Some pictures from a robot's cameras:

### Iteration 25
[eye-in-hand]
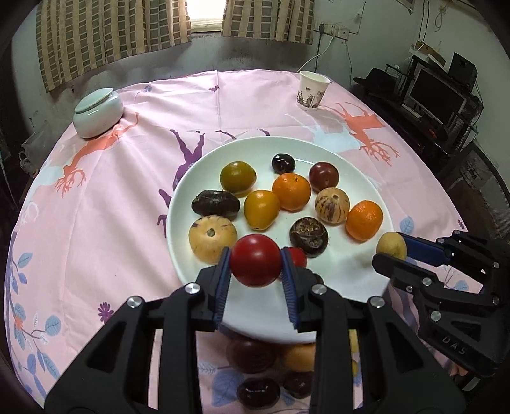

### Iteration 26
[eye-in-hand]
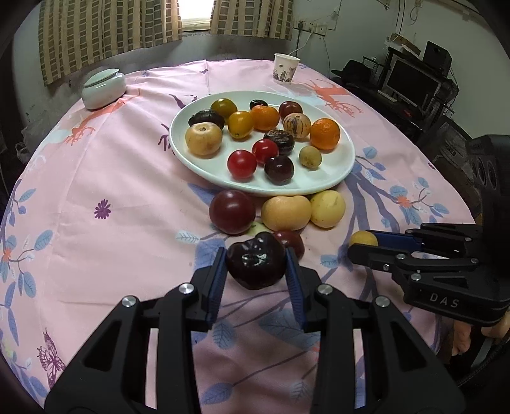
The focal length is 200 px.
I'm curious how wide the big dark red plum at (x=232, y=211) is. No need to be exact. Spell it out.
forty millimetres
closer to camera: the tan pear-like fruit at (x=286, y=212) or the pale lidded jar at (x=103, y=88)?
the tan pear-like fruit
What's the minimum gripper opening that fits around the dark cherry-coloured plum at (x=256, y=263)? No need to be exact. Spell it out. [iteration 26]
thirty-five millimetres
